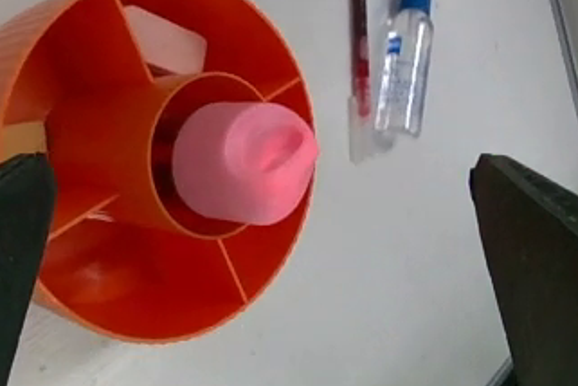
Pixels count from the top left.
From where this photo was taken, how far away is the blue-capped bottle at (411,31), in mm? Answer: ~500 millimeters.
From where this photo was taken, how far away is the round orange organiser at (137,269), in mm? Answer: ~330 millimeters.
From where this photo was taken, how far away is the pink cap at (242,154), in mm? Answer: ~231 millimeters.
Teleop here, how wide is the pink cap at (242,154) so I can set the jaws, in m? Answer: ~0.049 meters.
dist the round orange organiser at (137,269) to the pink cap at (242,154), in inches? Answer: ~5.1 inches.
